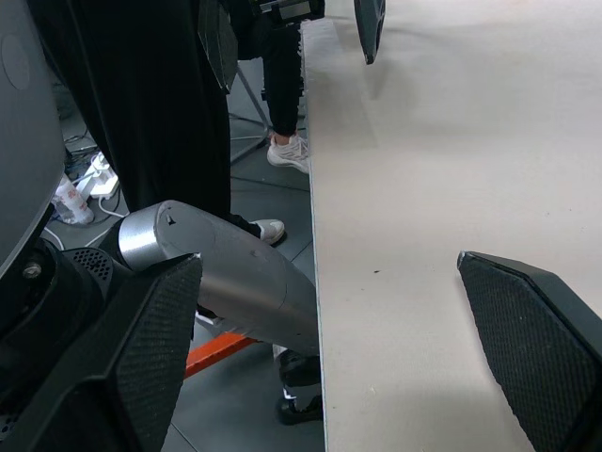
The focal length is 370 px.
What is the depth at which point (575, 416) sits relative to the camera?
0.061 metres

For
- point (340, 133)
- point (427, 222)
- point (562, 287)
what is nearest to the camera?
point (562, 287)

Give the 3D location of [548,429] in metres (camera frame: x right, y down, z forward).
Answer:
(0.046, 0.037, 0.067)

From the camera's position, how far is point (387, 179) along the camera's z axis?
0.146 m

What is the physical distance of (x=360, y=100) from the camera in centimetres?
19.2

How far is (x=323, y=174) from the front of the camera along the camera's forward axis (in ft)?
0.504

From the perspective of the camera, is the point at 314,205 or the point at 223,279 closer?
the point at 314,205

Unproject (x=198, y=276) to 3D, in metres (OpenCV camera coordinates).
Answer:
(-0.025, 0.013, 0.097)

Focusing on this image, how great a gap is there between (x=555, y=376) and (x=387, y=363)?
0.125 ft

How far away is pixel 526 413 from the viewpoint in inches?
2.92

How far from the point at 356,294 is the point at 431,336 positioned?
0.024 metres

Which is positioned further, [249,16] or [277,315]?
[277,315]

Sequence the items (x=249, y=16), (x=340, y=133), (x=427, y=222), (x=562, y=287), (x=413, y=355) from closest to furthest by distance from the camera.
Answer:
(x=562, y=287) < (x=413, y=355) < (x=427, y=222) < (x=340, y=133) < (x=249, y=16)

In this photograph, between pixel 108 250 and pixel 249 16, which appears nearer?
pixel 249 16

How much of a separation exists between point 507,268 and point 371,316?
0.125 ft

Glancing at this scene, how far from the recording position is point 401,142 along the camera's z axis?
162 millimetres

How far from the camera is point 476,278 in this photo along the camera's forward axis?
92 millimetres

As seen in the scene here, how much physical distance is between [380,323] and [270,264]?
305mm

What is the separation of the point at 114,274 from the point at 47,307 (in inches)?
2.81

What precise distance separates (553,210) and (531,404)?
0.244 feet

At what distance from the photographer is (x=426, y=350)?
9.4cm

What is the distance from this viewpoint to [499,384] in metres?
0.086

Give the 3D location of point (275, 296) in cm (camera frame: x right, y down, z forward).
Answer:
(-2.2, 7.5, 39.7)
